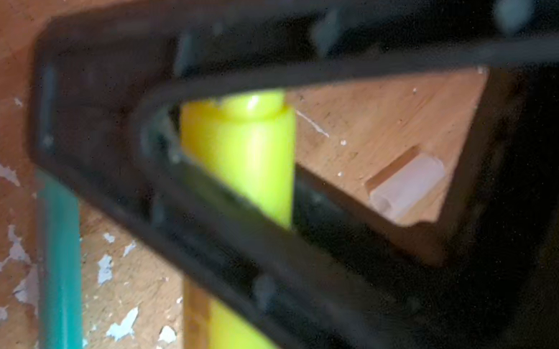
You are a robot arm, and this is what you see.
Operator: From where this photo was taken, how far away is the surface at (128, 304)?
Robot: About 19.3 centimetres
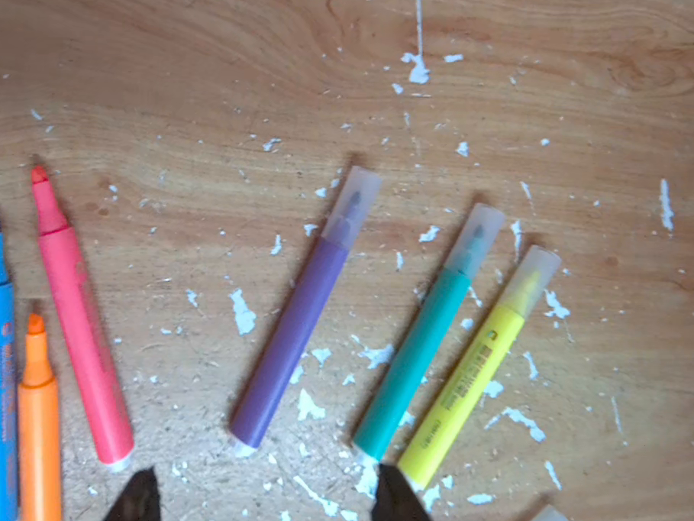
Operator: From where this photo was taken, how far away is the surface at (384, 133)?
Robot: About 25.5 centimetres
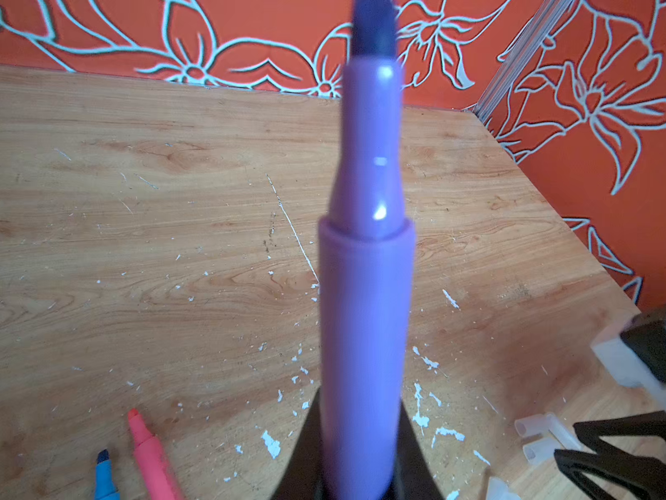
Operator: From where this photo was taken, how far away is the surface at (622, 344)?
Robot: About 15.9 centimetres
